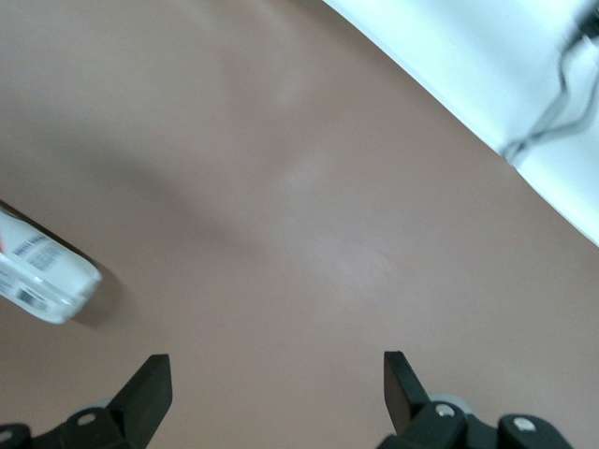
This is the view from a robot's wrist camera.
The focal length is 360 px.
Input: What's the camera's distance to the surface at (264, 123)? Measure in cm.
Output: 45.4 cm
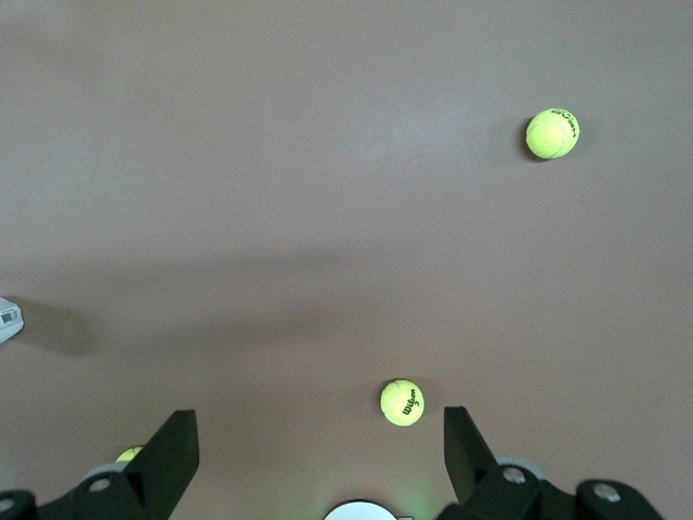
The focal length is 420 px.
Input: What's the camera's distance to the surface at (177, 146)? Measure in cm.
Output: 61.9 cm
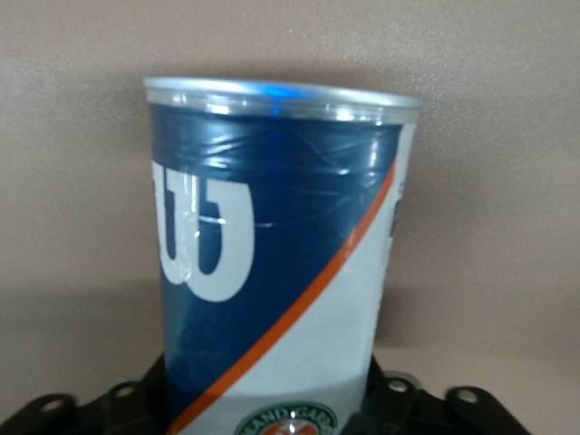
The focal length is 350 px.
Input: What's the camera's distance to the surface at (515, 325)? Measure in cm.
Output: 15.0 cm
